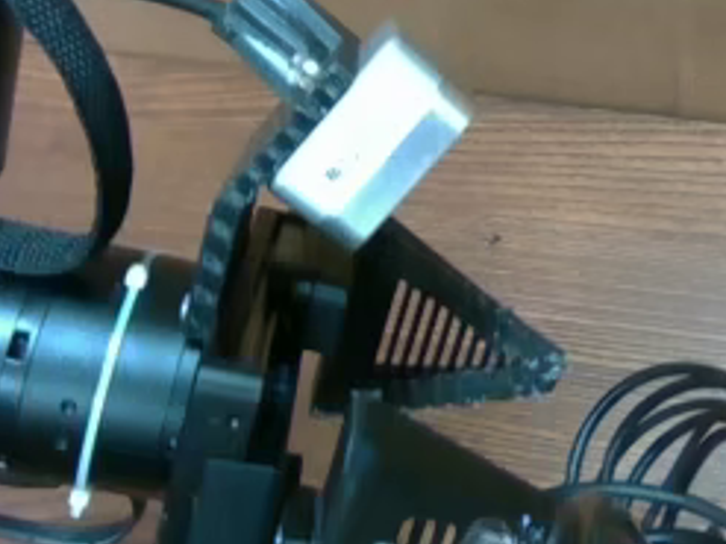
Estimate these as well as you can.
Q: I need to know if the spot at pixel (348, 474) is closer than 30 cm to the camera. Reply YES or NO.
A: YES
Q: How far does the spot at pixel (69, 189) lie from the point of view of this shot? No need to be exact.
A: 65 cm
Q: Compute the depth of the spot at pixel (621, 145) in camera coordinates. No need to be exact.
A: 55 cm
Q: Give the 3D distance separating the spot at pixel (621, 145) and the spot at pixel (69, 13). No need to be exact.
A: 41 cm
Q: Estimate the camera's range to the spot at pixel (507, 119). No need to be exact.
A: 58 cm
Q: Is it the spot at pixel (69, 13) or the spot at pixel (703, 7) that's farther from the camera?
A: the spot at pixel (703, 7)
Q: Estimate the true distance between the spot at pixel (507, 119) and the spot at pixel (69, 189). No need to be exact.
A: 28 cm
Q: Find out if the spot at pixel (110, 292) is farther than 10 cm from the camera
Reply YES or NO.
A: YES
